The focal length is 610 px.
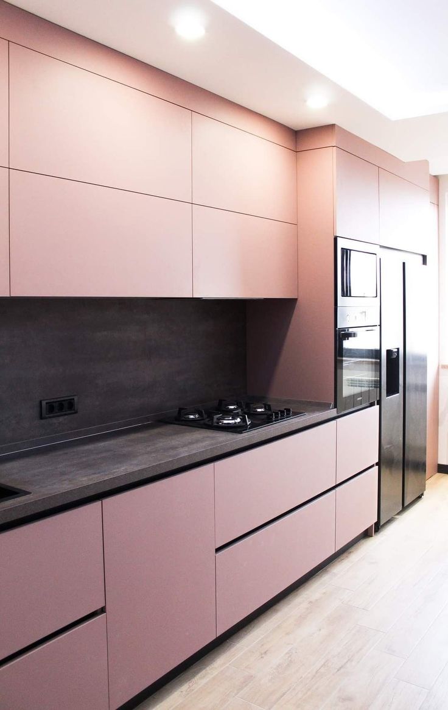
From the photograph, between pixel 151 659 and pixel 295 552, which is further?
pixel 295 552

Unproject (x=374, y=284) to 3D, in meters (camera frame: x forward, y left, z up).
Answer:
(3.79, -0.94, 0.44)

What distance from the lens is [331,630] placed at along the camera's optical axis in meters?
2.78

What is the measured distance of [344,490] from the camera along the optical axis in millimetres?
3506

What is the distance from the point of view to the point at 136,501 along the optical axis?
208 centimetres

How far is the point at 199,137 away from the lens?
2760mm

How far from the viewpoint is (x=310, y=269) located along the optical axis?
3488mm

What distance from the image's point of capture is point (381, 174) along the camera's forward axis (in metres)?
3.91

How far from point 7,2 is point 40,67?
205 millimetres

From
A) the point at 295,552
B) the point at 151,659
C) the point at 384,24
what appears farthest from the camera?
the point at 295,552

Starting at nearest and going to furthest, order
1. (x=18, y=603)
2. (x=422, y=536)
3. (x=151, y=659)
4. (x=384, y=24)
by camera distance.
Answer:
(x=18, y=603), (x=151, y=659), (x=384, y=24), (x=422, y=536)

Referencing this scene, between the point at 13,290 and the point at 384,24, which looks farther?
the point at 384,24

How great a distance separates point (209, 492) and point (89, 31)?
69.7 inches

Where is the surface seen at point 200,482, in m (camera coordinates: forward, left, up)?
(2.38, 0.09, -0.50)

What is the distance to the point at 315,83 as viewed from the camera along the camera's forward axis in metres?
2.78

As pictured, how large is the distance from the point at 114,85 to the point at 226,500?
1702mm

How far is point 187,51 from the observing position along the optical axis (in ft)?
7.85

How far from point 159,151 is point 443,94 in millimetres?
1812

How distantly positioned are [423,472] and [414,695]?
2.41m

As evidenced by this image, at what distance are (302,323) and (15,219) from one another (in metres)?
1.95

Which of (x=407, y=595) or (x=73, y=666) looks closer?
(x=73, y=666)

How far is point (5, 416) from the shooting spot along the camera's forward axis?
2.33 m

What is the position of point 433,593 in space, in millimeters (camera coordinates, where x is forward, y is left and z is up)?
(3150, -1086, -1232)
